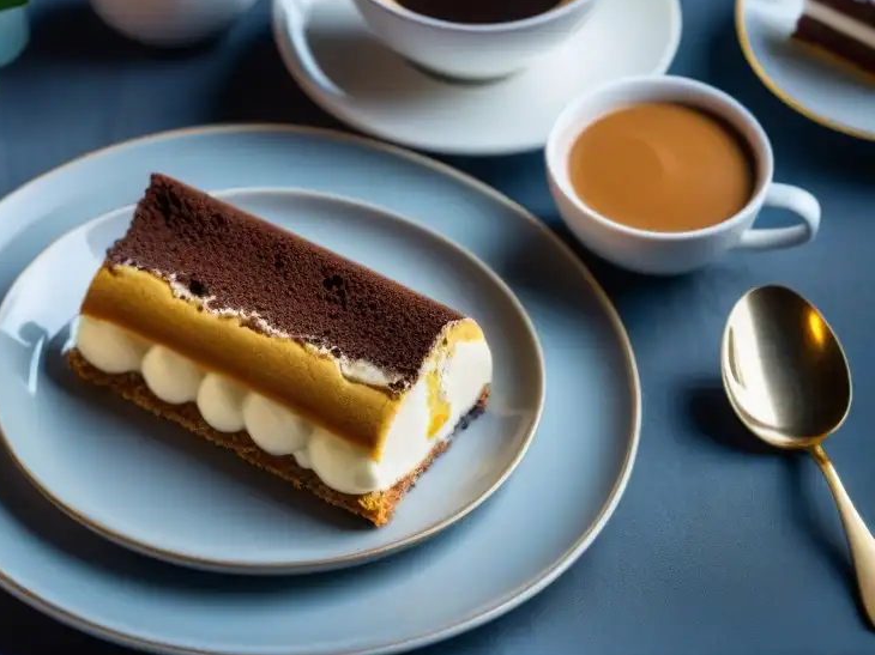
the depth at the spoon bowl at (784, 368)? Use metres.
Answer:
0.822 m
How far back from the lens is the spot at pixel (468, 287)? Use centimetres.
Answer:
83.9 cm
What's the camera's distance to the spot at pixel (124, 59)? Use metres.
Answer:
0.934 m
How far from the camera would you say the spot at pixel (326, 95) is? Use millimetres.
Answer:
902 mm
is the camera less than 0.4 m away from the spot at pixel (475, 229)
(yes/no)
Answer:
No
